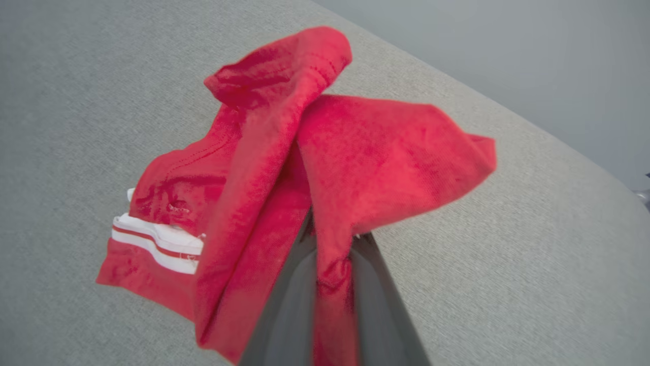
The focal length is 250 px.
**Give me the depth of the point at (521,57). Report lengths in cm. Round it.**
The camera is 41 centimetres from the point at (521,57).

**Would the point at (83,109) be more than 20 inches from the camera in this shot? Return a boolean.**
false

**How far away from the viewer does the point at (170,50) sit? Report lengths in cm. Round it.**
26 centimetres, roughly.

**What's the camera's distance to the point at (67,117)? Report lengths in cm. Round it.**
Approximately 22 centimetres.

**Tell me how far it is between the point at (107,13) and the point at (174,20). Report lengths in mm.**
Approximately 79 millimetres.

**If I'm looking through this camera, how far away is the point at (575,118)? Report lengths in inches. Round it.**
The depth is 17 inches.

